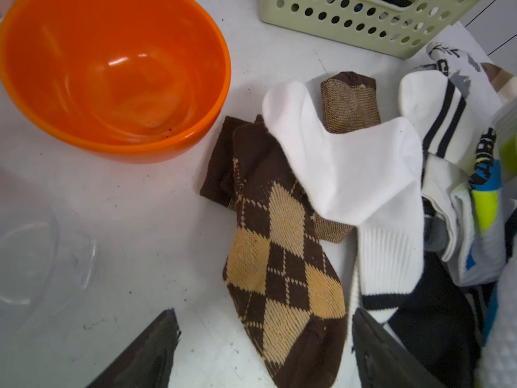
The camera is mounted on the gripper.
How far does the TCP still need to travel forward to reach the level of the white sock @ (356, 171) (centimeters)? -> Close to 7.6 centimeters.
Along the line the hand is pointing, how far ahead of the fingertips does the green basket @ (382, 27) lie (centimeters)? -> About 21.2 centimeters along the axis.
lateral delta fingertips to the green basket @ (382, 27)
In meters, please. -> Best guess: 0.131 meters right.
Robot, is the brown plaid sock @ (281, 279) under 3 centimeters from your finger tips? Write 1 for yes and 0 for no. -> 0
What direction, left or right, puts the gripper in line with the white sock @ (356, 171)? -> Should be right.
